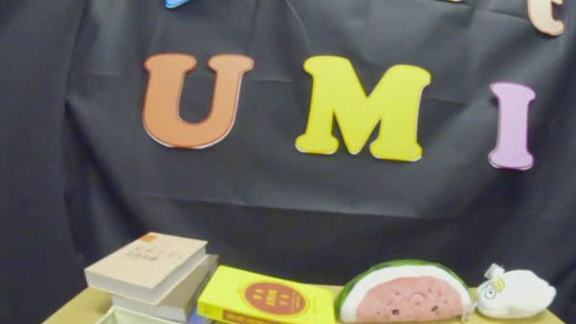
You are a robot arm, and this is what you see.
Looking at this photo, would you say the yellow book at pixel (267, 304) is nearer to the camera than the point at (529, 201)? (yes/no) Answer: yes
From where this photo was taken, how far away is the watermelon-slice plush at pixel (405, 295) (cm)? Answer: 59.6 cm or so.
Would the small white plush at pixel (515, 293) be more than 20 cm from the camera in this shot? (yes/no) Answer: yes
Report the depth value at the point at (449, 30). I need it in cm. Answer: Roughly 90.6 cm.
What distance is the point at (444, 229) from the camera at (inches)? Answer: 35.3 in or so.
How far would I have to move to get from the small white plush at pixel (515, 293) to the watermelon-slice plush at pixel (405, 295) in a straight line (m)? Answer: Roughly 0.257 m.
